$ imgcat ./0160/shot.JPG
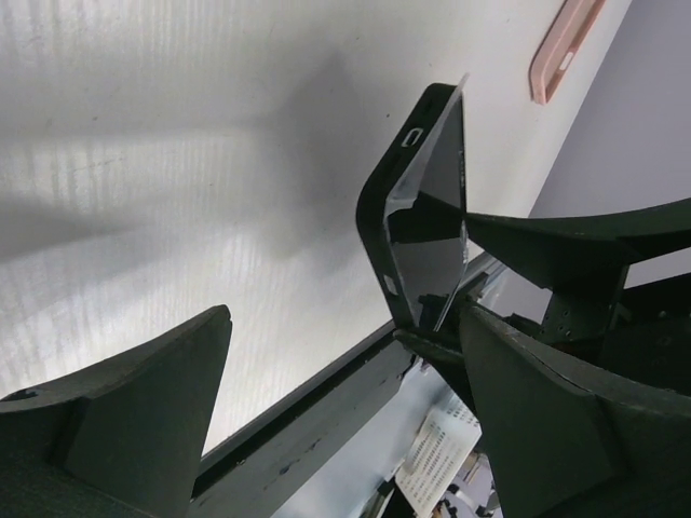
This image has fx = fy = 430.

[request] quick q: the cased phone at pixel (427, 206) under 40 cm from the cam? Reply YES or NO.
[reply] YES
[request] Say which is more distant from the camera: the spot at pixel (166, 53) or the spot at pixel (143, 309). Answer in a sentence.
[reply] My answer is the spot at pixel (143, 309).
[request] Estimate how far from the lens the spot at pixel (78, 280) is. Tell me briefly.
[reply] Estimated at 13.4 cm.
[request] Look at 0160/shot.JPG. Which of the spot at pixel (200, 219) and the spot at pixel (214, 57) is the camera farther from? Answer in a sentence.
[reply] The spot at pixel (200, 219) is further away.
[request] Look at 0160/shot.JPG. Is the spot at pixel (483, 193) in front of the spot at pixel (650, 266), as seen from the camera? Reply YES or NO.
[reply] YES
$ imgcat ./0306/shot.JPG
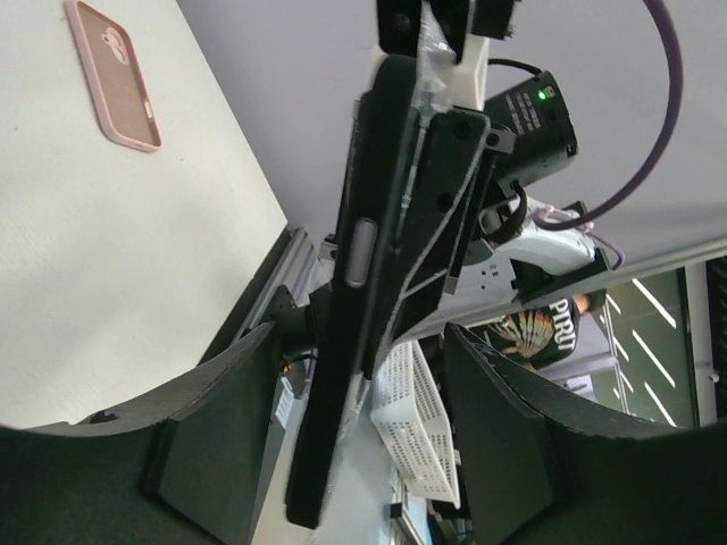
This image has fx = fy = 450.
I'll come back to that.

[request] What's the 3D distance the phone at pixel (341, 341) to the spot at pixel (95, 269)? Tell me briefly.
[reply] About 33.8 cm.
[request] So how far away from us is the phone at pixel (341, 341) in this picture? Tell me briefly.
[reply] Somewhere near 13.1 cm.
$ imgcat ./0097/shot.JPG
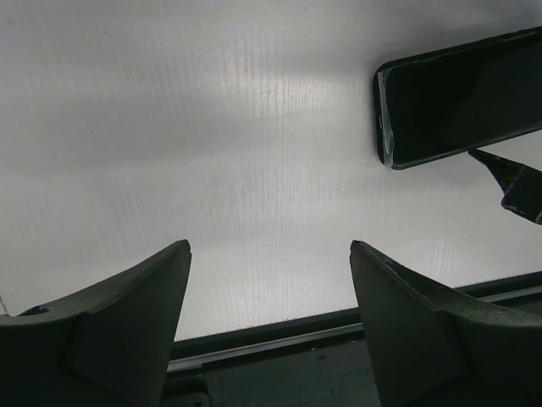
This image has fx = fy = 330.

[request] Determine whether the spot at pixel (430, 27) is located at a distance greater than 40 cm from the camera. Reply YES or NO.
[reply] NO
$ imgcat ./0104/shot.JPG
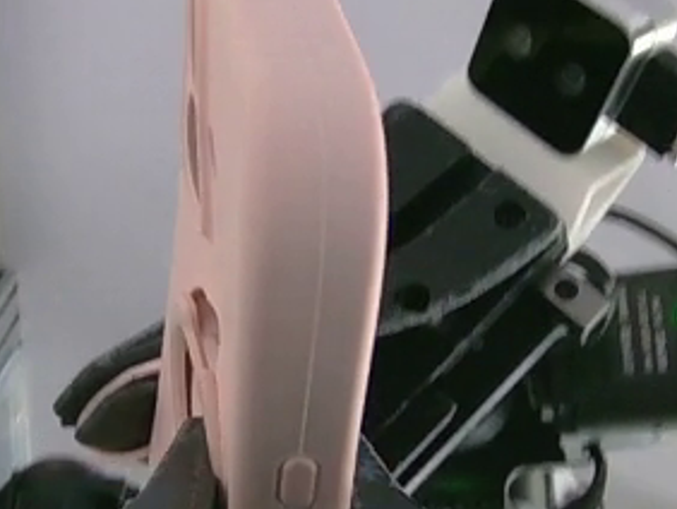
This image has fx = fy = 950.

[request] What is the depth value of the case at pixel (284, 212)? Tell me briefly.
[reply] Maybe 7.8 cm.
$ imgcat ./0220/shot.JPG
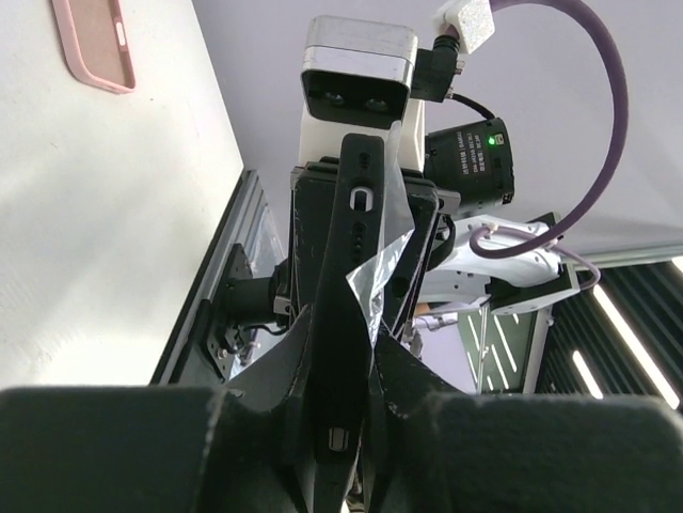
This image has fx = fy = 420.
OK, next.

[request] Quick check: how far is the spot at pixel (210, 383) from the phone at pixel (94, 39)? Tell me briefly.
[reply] Close to 35.5 cm.
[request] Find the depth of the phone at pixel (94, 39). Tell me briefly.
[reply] 33.6 cm.
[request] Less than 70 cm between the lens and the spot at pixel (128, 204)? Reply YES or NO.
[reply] YES
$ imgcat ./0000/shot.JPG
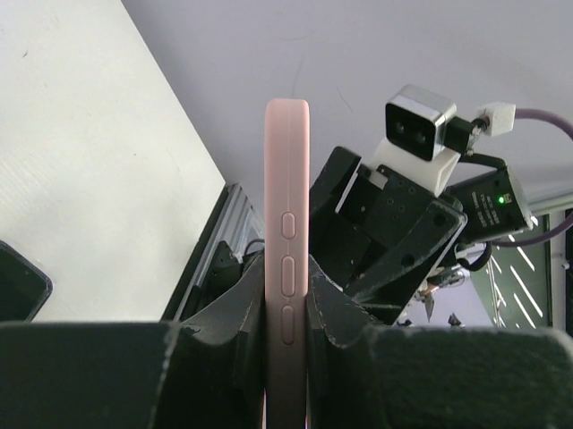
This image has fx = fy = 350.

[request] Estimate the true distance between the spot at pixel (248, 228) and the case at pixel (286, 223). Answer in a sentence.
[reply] It's about 73.4 cm.
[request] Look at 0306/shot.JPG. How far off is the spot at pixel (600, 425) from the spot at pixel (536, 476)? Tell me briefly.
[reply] About 1.2 cm apart.
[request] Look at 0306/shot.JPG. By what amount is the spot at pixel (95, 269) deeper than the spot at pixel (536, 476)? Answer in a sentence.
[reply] My estimate is 31.3 cm.
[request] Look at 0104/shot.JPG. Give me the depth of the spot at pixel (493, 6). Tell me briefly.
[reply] Estimated at 26.6 cm.
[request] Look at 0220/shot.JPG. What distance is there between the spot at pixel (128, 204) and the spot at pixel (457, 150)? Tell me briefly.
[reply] 28.3 cm
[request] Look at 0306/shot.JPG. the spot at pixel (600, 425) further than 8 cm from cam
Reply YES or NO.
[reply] NO
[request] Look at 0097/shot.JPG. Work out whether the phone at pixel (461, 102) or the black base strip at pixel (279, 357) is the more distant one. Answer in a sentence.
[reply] The black base strip is further away.
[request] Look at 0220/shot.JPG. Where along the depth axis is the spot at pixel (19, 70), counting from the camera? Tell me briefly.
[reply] 26.5 cm.
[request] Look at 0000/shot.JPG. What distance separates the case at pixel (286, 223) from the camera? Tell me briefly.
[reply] Maybe 10.2 cm.
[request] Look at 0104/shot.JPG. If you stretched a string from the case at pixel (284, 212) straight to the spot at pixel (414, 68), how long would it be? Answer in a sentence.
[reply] The distance is about 72.4 cm.
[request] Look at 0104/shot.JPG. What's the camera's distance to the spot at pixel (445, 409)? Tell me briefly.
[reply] Depth: 24.5 cm.
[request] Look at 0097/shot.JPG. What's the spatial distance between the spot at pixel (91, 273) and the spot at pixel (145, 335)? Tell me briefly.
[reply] Estimated: 15.9 cm.
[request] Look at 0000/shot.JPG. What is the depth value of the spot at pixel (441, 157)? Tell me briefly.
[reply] Depth: 25.9 cm.
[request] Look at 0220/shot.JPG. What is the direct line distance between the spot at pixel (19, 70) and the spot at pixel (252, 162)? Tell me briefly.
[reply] Around 49.7 cm, point to point.
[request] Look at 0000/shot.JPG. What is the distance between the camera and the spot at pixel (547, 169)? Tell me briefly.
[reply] About 75.5 cm.
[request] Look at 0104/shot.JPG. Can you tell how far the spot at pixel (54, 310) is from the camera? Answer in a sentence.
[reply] Its depth is about 85.5 cm.
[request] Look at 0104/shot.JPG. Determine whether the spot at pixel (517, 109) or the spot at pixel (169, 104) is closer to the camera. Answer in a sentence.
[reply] It looks like the spot at pixel (517, 109) is nearer.
